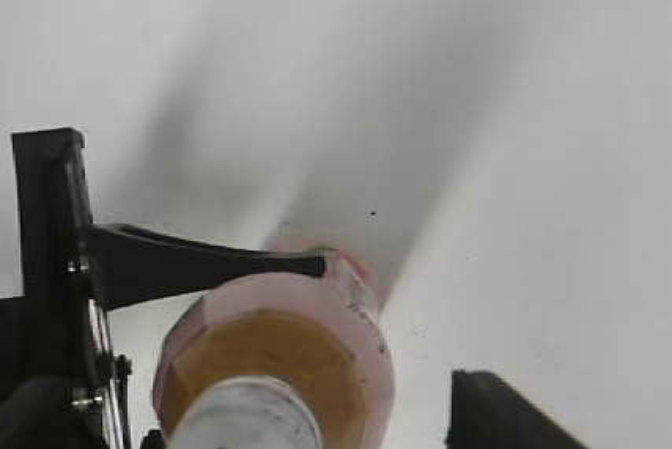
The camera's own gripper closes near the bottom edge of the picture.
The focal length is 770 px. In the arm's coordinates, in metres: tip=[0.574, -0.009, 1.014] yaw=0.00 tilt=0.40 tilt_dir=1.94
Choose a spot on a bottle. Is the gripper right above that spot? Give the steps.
Bottle: at (288, 355)
Spot straight below the gripper: (271, 410)
Error right in the image ≈ -0.001 m
Error up in the image ≈ 0.004 m
Image right, in the arm's axes = (cos(yaw), sin(yaw)) = (cos(0.00), sin(0.00)) = (1.000, 0.000)
Image up, in the arm's axes = (-sin(yaw), cos(yaw)) = (0.000, 1.000)
Move = error right * image right + error up * image up = -0.001 * (1.000, 0.000) + 0.004 * (0.000, 1.000) = (-0.001, 0.004) m
Goal = tip + move = (0.574, -0.009) + (-0.001, 0.004) = (0.573, -0.005) m
Distance to move = sqrt((-0.001)^2 + 0.004^2) = 0.004 m
Lined up (within 0.02 m)? 0.004 < 0.02, so yes
